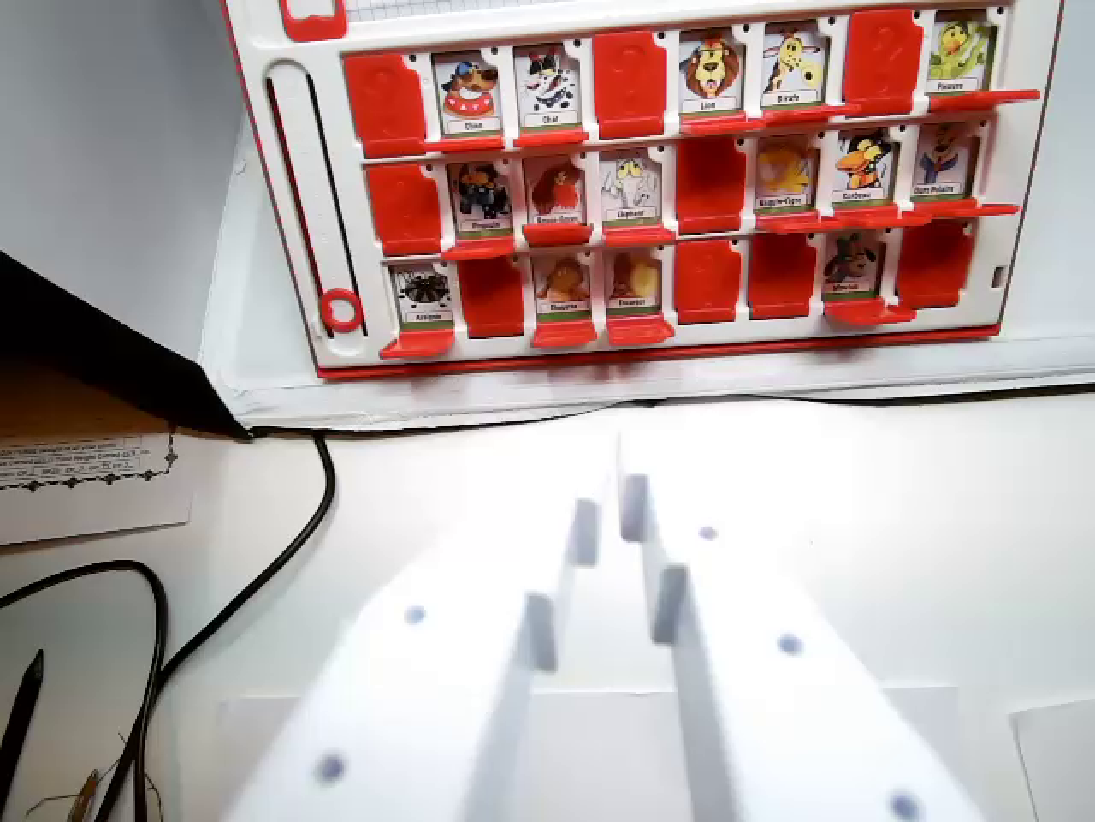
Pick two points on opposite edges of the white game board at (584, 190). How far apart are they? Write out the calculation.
Actual size ≈ 31.7 cm
Edges: (269, 190), (1030, 190)
Apparent size = 1030 - 269 = 761 px
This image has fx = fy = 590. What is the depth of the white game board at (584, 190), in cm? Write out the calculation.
Depth = focal length * actual size / apparent size = 590 * 31.7 / 761 = 24.6 cm
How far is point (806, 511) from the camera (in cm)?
26.5
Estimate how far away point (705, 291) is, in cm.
26.4
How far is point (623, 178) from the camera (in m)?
0.252
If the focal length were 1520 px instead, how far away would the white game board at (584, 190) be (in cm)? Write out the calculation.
Depth = focal length * actual size / apparent size = 1520 * 31.7 / 761 = 63.3 cm
